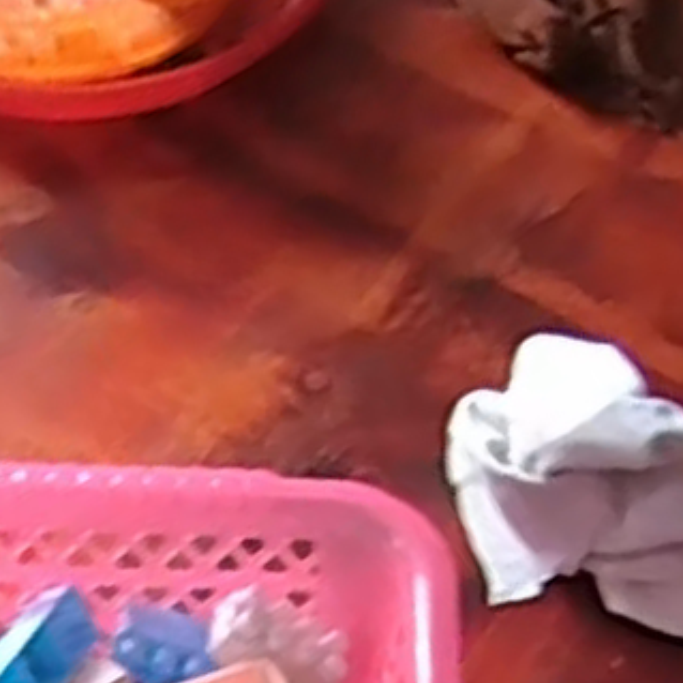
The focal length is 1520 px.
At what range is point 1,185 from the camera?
0.642 meters

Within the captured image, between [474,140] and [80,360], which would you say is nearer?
[80,360]

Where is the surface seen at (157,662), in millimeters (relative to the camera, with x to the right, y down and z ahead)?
(-54, 95, 454)

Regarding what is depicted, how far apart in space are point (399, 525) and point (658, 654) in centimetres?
11.7

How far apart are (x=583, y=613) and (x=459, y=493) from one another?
61mm

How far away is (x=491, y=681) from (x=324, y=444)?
108 millimetres

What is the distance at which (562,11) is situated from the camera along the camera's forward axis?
687 millimetres

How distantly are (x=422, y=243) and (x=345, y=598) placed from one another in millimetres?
204

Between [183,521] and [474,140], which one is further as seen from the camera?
[474,140]

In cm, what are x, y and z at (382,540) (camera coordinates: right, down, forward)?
(1.2, 5.8, 44.5)

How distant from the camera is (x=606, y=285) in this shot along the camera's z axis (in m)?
0.622

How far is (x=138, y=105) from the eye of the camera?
0.660m

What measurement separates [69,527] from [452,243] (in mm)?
232

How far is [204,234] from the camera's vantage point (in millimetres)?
635

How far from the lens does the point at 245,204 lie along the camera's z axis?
64.5 cm

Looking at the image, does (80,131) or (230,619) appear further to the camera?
(80,131)

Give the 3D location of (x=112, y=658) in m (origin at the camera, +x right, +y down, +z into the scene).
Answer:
(-0.067, 0.093, 0.451)

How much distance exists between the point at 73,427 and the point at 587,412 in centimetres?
18.9

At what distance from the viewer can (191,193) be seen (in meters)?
0.644

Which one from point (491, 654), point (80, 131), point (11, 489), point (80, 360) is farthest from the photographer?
point (80, 131)

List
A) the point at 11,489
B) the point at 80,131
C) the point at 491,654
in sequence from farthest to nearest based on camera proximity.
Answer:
the point at 80,131, the point at 491,654, the point at 11,489

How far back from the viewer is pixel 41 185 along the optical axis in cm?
65.1

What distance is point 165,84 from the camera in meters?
0.666
